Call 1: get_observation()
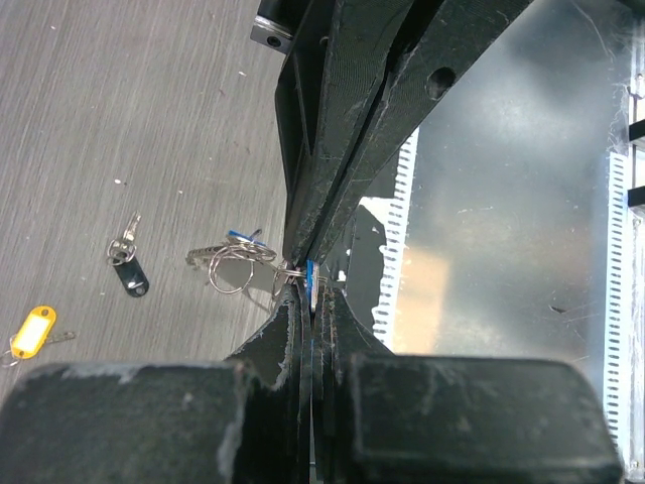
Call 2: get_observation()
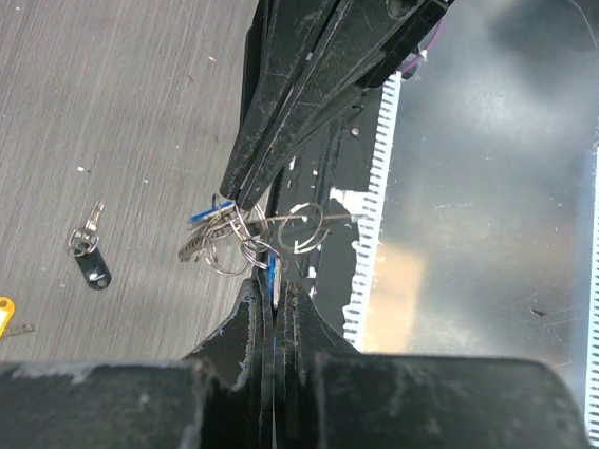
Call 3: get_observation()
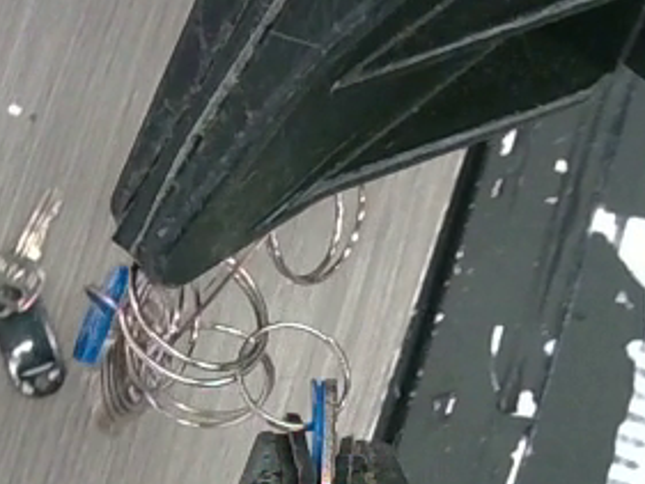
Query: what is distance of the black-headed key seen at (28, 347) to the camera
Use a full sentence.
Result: The picture puts the black-headed key seen at (28, 347) at a depth of 37.0 centimetres.
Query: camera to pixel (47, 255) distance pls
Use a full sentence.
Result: From the viewpoint of this photo, pixel (47, 255) is 38.0 centimetres away.
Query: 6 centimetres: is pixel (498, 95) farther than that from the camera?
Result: yep
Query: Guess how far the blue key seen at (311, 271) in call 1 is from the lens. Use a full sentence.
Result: The distance between the lens and the blue key seen at (311, 271) in call 1 is 14.5 centimetres.
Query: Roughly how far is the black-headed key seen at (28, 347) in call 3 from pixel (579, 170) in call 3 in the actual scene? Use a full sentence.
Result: From the black-headed key seen at (28, 347) in call 3 to pixel (579, 170) in call 3 it is 26.1 centimetres.
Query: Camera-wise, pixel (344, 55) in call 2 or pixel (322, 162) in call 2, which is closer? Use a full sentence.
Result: Of pixel (322, 162) in call 2 and pixel (344, 55) in call 2, the one nearer the lens is pixel (344, 55) in call 2.
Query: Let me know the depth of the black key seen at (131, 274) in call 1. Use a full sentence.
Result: The black key seen at (131, 274) in call 1 sits 39.0 centimetres from the camera.
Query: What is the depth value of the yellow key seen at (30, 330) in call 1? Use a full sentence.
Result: From the lens, the yellow key seen at (30, 330) in call 1 is about 35.7 centimetres away.
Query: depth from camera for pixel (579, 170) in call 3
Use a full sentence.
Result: The estimated depth of pixel (579, 170) in call 3 from the camera is 42.9 centimetres.
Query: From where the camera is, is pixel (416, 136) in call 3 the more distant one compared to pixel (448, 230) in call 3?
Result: nope
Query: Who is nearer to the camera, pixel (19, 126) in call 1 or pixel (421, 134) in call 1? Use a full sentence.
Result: Measured from the camera, the closer of pixel (19, 126) in call 1 and pixel (421, 134) in call 1 is pixel (19, 126) in call 1.
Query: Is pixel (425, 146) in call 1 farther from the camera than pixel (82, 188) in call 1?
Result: yep
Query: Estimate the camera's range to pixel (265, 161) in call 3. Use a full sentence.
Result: From the look of it, pixel (265, 161) in call 3 is 11.8 centimetres from the camera.
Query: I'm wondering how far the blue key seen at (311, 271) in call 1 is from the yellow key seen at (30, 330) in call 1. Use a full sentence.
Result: The segment joining the yellow key seen at (30, 330) in call 1 and the blue key seen at (311, 271) in call 1 has a length of 34.5 centimetres.
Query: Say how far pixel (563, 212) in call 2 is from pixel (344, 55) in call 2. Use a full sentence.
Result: The segment joining pixel (563, 212) in call 2 and pixel (344, 55) in call 2 has a length of 58.7 centimetres.
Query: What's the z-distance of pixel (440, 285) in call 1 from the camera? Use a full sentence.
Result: Seen from the camera, pixel (440, 285) in call 1 lies at a depth of 49.2 centimetres.
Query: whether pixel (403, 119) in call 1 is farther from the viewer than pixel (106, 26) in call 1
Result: nope
